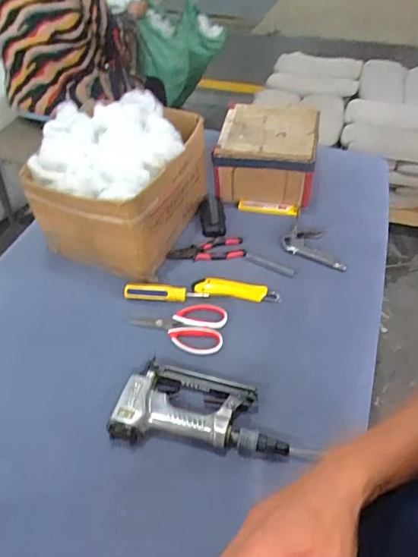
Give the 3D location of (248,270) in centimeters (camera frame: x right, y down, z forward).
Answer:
(7.7, -1.6, 86.5)

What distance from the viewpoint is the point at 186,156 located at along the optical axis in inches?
32.38

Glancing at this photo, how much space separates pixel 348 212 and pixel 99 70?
4.394 feet

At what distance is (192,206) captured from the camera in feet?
3.142

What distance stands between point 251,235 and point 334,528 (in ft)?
2.127

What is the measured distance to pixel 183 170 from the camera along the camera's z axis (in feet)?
2.777

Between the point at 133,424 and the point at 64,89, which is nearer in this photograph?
the point at 133,424

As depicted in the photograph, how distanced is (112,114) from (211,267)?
34.4 cm

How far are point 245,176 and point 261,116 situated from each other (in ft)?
0.560

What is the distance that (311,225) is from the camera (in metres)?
0.927

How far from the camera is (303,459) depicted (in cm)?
61.3

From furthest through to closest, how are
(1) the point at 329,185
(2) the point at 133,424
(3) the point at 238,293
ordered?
(1) the point at 329,185, (3) the point at 238,293, (2) the point at 133,424

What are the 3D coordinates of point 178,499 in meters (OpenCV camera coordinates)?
(-0.042, 0.302, 0.600)

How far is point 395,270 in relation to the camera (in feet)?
6.001

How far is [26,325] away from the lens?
2.627 feet

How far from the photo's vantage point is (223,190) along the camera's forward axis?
3.182 feet

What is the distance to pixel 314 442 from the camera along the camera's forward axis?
24.70 inches

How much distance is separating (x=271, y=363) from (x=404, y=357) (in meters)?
1.052

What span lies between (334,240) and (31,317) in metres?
0.608

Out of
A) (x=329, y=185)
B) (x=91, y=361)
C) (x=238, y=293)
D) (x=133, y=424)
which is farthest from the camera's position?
(x=329, y=185)

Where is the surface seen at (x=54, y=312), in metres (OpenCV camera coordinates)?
(-0.287, 0.063, 0.819)

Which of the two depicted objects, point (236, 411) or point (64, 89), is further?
point (64, 89)

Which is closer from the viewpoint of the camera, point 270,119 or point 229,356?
point 229,356
